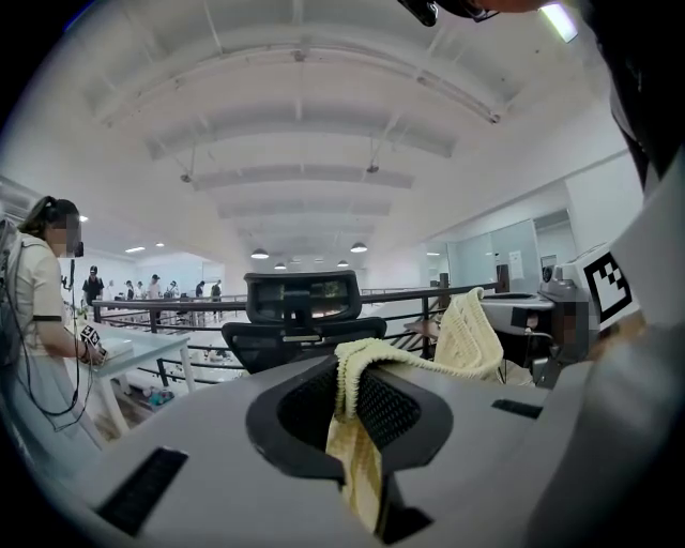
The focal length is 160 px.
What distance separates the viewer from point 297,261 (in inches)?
316.43

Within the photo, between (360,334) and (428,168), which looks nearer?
(360,334)

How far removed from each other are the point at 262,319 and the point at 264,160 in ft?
12.30

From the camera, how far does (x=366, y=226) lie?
614.0 centimetres

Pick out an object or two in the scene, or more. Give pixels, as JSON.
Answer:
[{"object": "knit", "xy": [359, 428]}]

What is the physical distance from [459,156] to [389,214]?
299.4cm

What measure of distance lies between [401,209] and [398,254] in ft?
5.22

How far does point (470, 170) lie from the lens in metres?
2.19

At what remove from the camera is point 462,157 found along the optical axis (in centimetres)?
225.2

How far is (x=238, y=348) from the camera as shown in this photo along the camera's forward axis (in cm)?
43.8

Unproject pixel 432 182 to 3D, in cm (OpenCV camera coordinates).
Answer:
(211.1, -218.4, 317.5)

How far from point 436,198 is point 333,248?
5.11 m

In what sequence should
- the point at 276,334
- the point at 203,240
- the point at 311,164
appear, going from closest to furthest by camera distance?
1. the point at 276,334
2. the point at 311,164
3. the point at 203,240

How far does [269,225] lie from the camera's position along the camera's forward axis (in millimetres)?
5408

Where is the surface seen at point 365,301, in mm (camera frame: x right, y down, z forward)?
(214, 235, 1472)

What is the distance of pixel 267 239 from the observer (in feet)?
20.62

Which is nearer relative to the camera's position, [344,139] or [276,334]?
[276,334]

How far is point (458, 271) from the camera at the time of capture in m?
4.68
